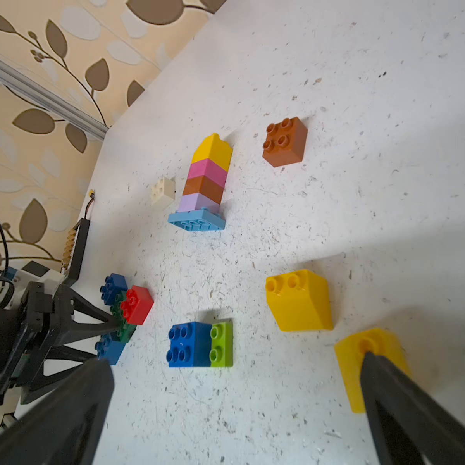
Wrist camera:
<question>Would the small red studded plastic brick located at column 138, row 304 lead if the yellow sloped plastic brick located at column 298, row 304 and the small red studded plastic brick located at column 138, row 304 got reeled in toward the camera together?</question>
<answer>No.</answer>
<question>Sweeping your gaze from the left side of the picture, which of the yellow sloped plastic brick located at column 298, row 304 or the blue square brick located at column 190, row 338 would you notice later?</question>
<answer>The yellow sloped plastic brick.</answer>
<question>A bar sliding in from the left side of the image would reach which one last, the small red studded plastic brick located at column 138, row 304 or the yellow sloped plastic brick located at column 298, row 304?</question>
<answer>The yellow sloped plastic brick.</answer>
<question>Does the right side of the frame lie nearer to the small red studded plastic brick located at column 138, row 304 than the left side does?</question>
<answer>No.</answer>
<question>Rebuilding this photo as paper cutout layers, should the yellow sloped plastic brick located at column 298, row 304 be placed behind the small red studded plastic brick located at column 138, row 304?</question>
<answer>No.</answer>
